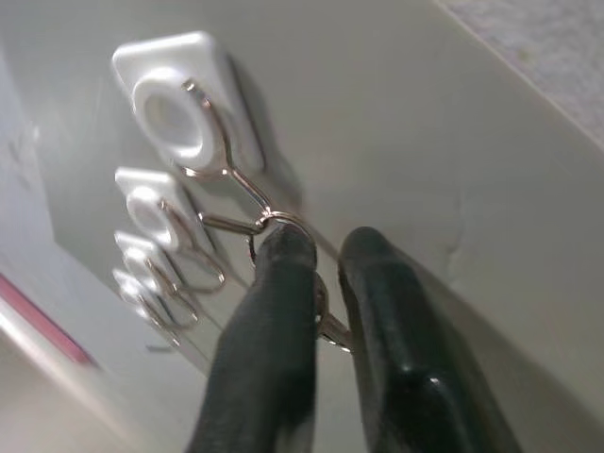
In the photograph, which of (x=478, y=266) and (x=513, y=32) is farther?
(x=478, y=266)

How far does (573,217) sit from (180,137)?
98 mm

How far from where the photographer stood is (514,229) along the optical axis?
0.257ft

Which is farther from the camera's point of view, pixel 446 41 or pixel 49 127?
pixel 49 127

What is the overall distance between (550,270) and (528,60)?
0.140ft

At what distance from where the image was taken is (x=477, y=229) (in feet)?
0.27

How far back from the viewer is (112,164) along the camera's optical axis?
168 millimetres

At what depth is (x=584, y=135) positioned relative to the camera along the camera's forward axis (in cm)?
6.3

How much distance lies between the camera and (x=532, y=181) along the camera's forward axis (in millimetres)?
71

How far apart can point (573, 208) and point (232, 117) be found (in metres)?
0.08

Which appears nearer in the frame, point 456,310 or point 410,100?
point 410,100

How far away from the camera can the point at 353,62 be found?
7.8cm

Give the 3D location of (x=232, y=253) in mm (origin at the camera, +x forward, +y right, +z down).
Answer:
(154, -28, 12)

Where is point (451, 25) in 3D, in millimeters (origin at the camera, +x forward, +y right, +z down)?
(64, 25, -33)

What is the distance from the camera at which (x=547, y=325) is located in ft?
0.28

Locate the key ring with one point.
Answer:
(276,216)

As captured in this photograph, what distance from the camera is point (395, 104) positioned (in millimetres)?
78

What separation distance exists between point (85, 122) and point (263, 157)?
97 millimetres
